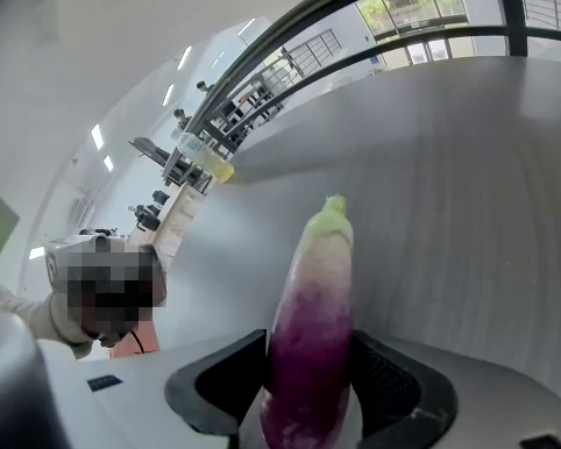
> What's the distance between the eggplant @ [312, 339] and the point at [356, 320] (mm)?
65 mm
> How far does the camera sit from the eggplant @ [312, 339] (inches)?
2.8 in
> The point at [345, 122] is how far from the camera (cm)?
28.6 cm
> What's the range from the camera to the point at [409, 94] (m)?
0.217 m
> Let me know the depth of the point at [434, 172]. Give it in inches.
5.2 in
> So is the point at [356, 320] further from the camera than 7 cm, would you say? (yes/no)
yes
